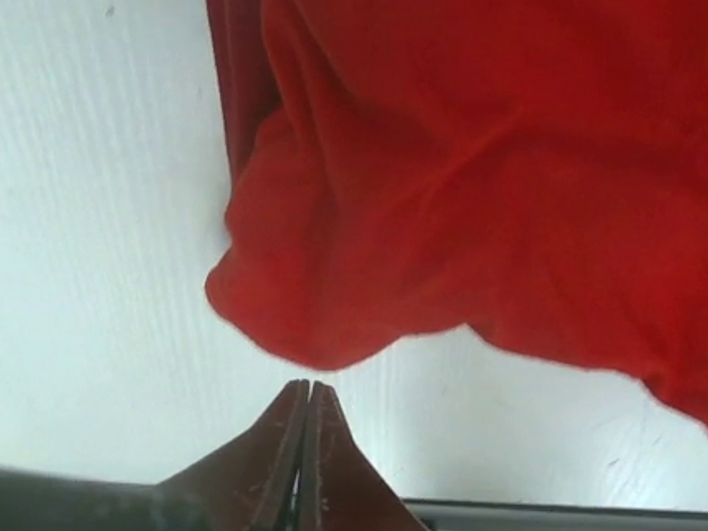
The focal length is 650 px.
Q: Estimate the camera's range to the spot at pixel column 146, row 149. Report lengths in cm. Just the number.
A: 23.9
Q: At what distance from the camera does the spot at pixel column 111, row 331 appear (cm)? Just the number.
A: 28.6
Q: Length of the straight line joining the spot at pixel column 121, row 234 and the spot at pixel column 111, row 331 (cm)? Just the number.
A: 5.3
